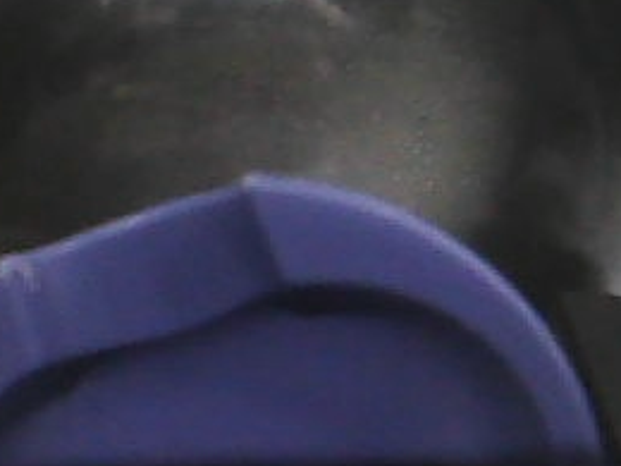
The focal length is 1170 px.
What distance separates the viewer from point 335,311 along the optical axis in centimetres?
9.3

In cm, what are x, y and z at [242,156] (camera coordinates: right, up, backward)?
(-0.9, 1.0, -15.7)

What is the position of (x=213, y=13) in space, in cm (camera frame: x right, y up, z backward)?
(-1.3, 2.9, -15.1)

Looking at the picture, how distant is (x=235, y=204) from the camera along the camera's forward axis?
0.090m

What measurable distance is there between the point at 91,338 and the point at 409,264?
2.5cm

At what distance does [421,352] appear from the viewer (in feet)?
0.306

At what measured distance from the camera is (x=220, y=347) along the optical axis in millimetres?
95

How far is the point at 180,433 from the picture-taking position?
9.5 cm

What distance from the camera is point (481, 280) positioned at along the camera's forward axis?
9.1 cm

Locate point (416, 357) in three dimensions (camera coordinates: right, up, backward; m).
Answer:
(0.008, -0.010, -0.093)

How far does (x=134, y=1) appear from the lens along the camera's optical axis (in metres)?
0.150

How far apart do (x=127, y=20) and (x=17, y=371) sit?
0.072 meters

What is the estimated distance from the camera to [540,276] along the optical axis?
0.515 ft

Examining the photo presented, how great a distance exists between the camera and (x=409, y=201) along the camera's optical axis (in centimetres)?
16.2

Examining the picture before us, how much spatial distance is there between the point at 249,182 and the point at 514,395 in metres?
0.026
